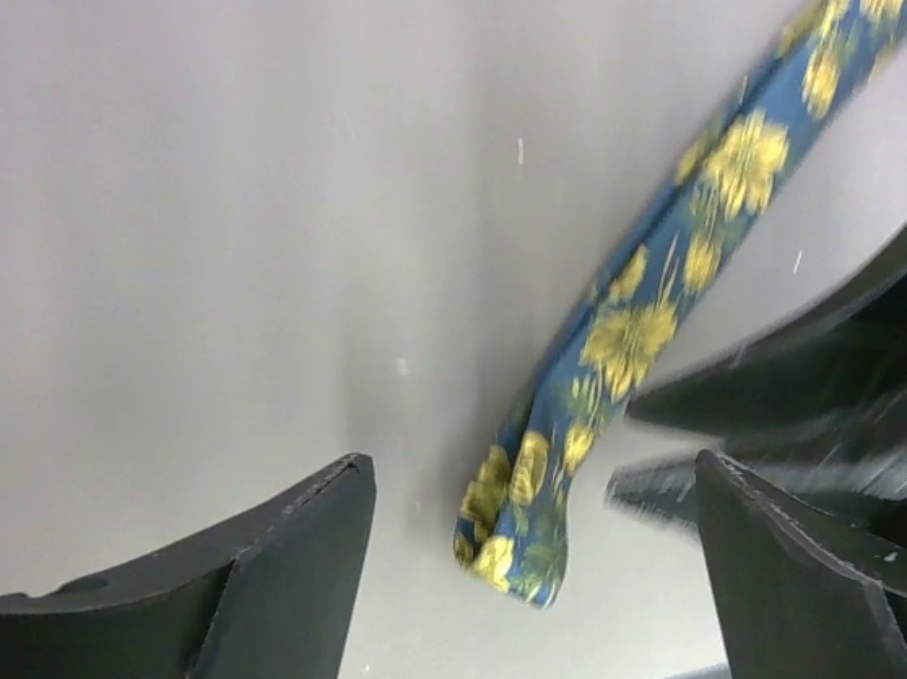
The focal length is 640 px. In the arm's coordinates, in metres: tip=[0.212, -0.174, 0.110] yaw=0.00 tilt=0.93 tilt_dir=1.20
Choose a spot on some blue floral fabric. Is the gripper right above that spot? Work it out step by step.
Blue floral fabric: pixel (511, 531)
Going straight down, the gripper lands at: (423, 432)
Error right in the image ~ 0.021 m
Error up in the image ~ -0.031 m
Image right, in the arm's axes = (cos(yaw), sin(yaw)) = (cos(0.00), sin(0.00)) = (1.000, 0.000)
Image up, in the arm's axes = (-sin(yaw), cos(yaw)) = (0.000, 1.000)
Move = error right * image right + error up * image up = 0.021 * (1.000, 0.000) + (-0.031) * (0.000, 1.000) = (0.021, -0.031) m
Goal = tip + move = (0.212, -0.174) + (0.021, -0.031) = (0.233, -0.205) m
Length of the move = sqrt(0.021**2 + (-0.031)**2) = 0.037 m
Lined up (within 0.02 m)? 0.037 >= 0.02, so no
